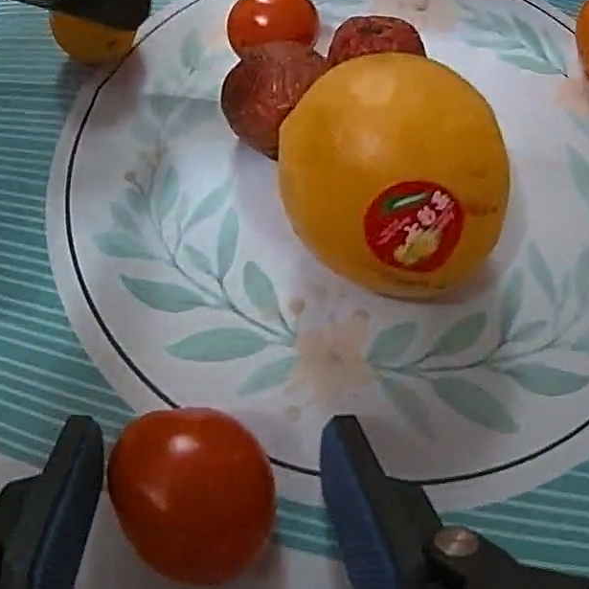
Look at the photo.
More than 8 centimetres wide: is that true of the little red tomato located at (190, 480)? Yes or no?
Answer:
no
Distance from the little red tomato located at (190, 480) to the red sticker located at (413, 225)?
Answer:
It comes to 6.3 centimetres.
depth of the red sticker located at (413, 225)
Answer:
10.7 centimetres, roughly.
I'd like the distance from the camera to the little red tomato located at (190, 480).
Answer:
The depth is 10.2 centimetres.
